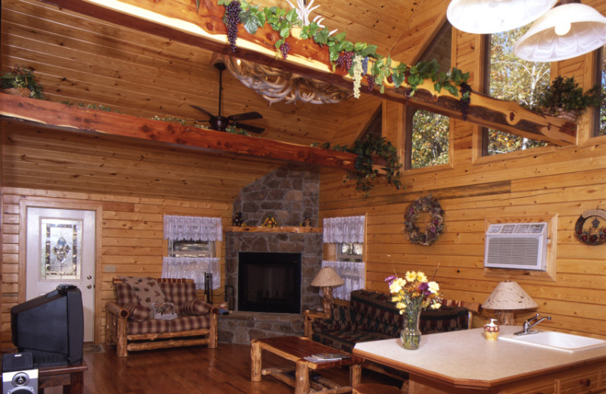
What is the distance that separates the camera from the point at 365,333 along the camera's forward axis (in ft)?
17.3

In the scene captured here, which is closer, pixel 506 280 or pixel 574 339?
pixel 574 339

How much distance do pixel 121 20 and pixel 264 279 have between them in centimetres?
578

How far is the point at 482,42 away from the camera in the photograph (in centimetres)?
538

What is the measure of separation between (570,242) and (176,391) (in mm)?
3983

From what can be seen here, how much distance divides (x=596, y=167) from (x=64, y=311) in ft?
14.3

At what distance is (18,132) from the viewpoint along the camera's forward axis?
18.3 feet

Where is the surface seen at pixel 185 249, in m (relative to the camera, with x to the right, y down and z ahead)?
(-1.91, 0.85, 7.63)

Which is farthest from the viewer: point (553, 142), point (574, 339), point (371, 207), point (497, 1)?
point (371, 207)

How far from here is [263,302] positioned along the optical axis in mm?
7574

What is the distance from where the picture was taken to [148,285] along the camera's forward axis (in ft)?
22.5

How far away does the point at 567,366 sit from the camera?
2.56 m

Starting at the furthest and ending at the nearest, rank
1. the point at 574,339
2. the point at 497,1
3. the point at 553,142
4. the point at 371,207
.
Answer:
the point at 371,207 → the point at 553,142 → the point at 574,339 → the point at 497,1

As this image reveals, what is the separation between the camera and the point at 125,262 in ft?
23.1

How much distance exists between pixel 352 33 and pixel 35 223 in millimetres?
5060

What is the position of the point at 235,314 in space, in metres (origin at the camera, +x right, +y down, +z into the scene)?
(-1.01, 1.78, 7.09)

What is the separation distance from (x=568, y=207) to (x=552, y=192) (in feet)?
0.73

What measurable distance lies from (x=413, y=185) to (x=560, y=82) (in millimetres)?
2134

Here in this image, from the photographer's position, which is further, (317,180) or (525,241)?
(317,180)

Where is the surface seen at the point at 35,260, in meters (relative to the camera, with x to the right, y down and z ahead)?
(-3.70, 0.88, 6.51)

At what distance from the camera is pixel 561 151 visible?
4445mm

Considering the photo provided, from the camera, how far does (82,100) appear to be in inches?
220

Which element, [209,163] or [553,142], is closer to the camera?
[553,142]
